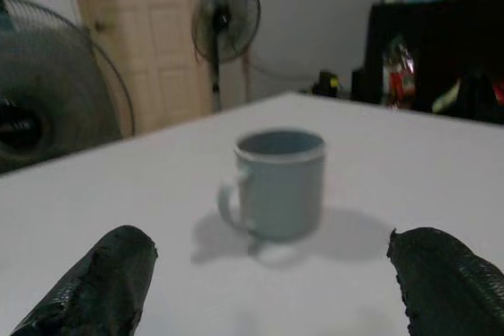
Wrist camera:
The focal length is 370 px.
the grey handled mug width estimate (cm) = 8.0
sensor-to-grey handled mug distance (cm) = 30.3
